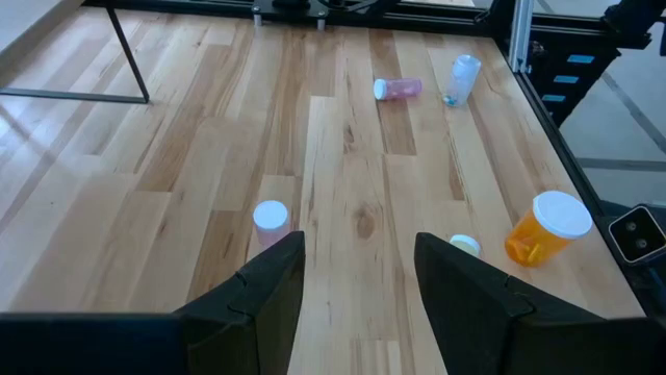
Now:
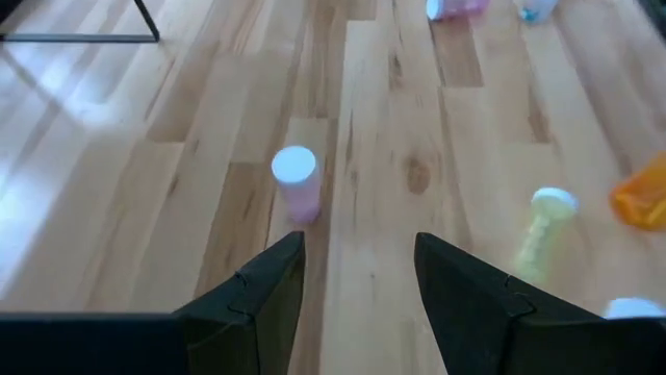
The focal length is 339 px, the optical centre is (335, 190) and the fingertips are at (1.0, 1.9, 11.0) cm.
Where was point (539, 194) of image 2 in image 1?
[453, 239]
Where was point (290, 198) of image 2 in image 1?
[265, 241]
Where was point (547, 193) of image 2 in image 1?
[459, 238]
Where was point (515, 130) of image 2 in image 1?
[438, 190]
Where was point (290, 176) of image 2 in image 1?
[268, 223]
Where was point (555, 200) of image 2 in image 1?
[464, 244]
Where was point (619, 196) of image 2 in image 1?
[510, 241]
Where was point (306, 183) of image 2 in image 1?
[281, 228]
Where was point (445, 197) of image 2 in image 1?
[386, 241]
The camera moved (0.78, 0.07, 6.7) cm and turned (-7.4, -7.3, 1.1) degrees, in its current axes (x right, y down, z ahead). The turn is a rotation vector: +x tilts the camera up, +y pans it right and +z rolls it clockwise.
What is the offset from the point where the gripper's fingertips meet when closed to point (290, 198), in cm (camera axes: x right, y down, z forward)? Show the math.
Match in image 1: (265, 241)
Lens distortion: small
With the camera's turn undone = (265, 241) rotated by (7.4, 7.3, -1.1) degrees = (310, 197)
Disparity in x = 310 - 290 = 20 px
Pixels from centre = 310 - 335 = -25 px
Depth = (focal length · move right - pixels from centre · move ahead) / disparity = (339 · 0.78 - (-25) · 6.7) / 20 = (264.42 - (-167.5)) / 20 = 431.92 / 20 = 21.6 cm
Right of the camera = (x - centre x) · depth / focal length = (290 - 335) · 21.6 / 339 = -2.9 cm
Down from the camera = (y - centre y) · depth / focal length = (198 - 190) · 21.6 / 339 = 0.5 cm
From the fingertips = (right, down, depth) - fingertips = (-2.9, 0.5, 21.6) - (1.0, 1.9, 11.0) = (-3.9, -1.4, 10.6) cm
Between the fingers? no
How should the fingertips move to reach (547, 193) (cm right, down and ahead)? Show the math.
Match in image 1: (459, 238)
Lens distortion: small, but the shift is too small to rely on once the turn is undone
Depth ≈ 22.6 cm
Right of the camera ≈ 14.3 cm
Down from the camera ≈ 0.2 cm
From the fingertips = (right, down, depth) - fingertips = (14.3, 0.2, 22.6) - (1.0, 1.9, 11.0) = (13.3, -1.7, 11.6) cm
Between the fingers? no
